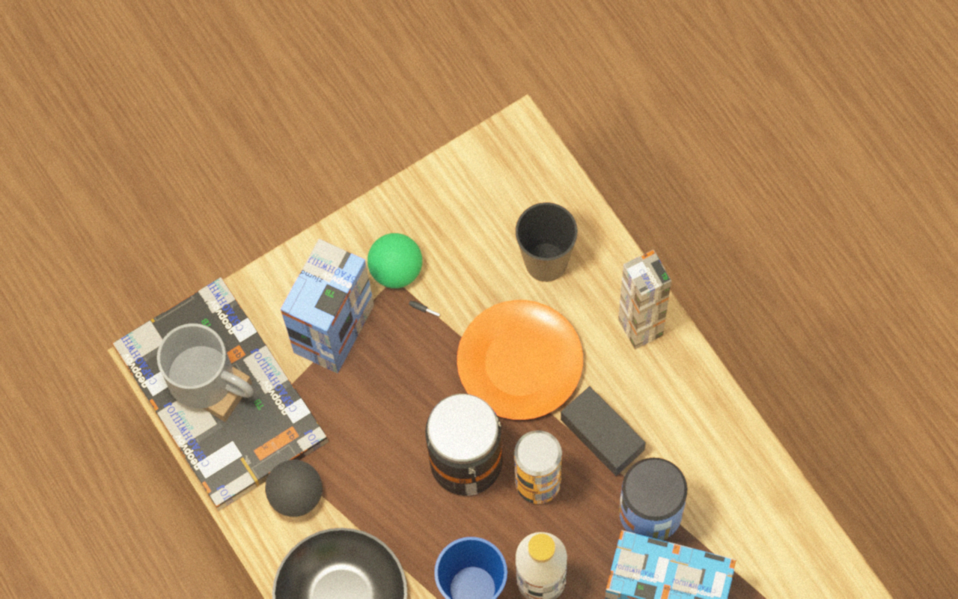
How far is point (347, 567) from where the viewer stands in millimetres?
2825

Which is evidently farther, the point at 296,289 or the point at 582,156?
the point at 582,156

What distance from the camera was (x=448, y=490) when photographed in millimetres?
2842

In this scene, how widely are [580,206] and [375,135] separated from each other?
800mm

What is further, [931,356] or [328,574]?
[931,356]

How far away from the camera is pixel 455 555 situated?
9.093 ft

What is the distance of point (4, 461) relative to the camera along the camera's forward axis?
355.0 cm

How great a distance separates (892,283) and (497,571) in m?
1.07

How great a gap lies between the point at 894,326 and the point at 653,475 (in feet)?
3.13

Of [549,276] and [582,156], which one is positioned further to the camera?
[582,156]

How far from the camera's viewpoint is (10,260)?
11.985 feet

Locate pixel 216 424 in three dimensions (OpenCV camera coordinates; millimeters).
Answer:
(-309, 147, 2865)

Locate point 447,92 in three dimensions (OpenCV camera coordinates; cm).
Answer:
(-4.9, -31.7, 372.8)

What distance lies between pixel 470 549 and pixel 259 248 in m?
1.00

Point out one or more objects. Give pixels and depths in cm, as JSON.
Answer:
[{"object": "bottle", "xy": [541, 566], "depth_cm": 268.3}, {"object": "plate", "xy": [520, 359], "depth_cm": 290.2}]

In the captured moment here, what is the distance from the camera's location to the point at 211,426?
112.75 inches

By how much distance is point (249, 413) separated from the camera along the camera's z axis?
9.409ft

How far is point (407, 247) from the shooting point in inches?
113.81
